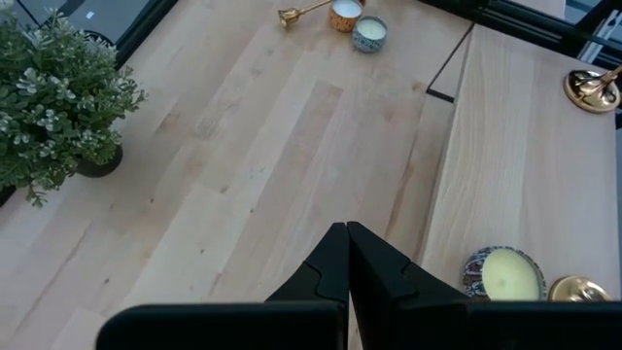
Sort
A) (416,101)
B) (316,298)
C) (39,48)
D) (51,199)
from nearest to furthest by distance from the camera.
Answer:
(316,298) < (39,48) < (51,199) < (416,101)

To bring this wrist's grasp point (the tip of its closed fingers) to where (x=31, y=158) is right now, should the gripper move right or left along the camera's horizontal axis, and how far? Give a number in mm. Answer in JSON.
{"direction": "left", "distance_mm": 273}

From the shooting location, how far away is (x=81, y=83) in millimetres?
315

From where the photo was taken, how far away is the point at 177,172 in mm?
452

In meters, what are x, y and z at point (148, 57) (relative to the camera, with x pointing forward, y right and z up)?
(0.521, -0.276, 0.201)

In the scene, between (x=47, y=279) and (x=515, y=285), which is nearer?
(x=515, y=285)

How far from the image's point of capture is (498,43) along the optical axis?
0.42 metres

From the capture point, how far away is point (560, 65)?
1.364 ft

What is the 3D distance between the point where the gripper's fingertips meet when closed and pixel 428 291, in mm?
50

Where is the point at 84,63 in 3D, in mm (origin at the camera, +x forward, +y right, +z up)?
(311, -230, 115)

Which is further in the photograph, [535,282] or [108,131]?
[108,131]

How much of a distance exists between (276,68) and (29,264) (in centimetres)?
44.3

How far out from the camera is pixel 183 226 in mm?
425

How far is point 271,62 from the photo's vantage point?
0.55 metres

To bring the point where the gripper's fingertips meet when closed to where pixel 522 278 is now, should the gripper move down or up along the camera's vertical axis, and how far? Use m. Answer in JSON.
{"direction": "down", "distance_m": 0.067}

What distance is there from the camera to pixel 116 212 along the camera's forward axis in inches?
16.59

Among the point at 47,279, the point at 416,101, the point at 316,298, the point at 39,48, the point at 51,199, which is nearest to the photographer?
the point at 316,298

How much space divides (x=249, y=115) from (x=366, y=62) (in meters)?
0.24

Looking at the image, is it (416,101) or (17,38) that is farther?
(416,101)

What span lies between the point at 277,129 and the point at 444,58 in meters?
0.36

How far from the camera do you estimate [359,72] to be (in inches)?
22.05

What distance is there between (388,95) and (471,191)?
0.27 meters

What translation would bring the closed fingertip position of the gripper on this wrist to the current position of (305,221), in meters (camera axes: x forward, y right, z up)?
(0.338, -0.021, -0.042)

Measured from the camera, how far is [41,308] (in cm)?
37.0

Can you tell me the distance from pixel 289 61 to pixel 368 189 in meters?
0.27

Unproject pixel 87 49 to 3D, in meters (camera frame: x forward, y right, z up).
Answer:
(0.329, -0.239, 0.137)

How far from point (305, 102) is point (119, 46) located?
1.027 feet
